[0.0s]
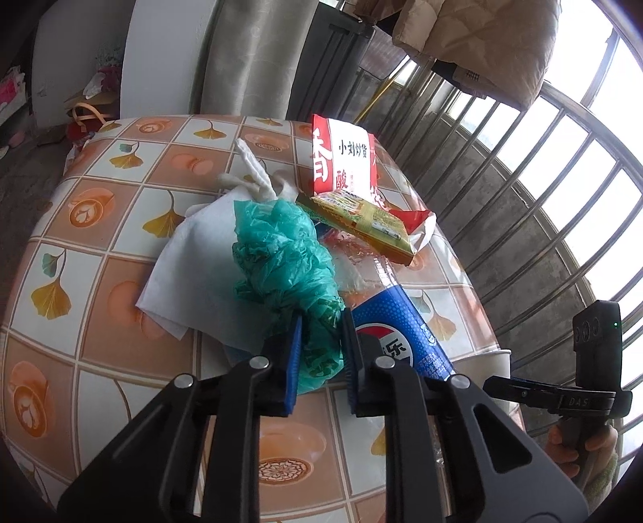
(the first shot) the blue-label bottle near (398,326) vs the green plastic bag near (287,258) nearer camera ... green plastic bag
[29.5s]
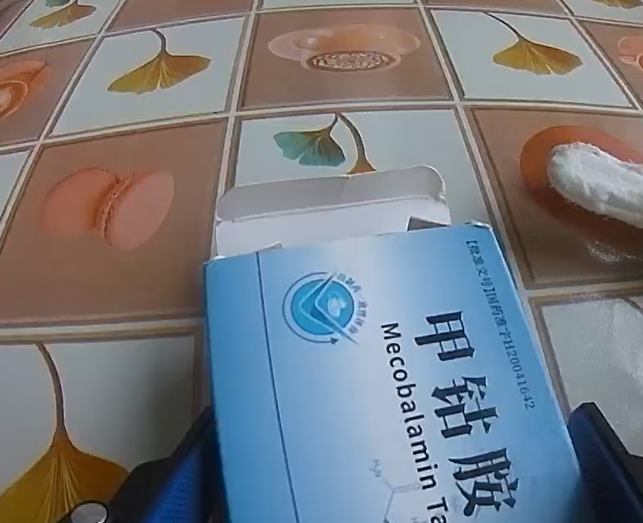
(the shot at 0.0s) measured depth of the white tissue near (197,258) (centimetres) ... 17.0
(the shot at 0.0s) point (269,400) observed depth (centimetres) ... 6.5
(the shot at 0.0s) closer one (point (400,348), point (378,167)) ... point (400,348)
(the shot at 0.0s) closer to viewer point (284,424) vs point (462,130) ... point (284,424)
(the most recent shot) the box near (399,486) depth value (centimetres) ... 8.3
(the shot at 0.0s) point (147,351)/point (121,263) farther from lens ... point (121,263)
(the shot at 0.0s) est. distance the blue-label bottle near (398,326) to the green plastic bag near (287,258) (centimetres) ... 9.0
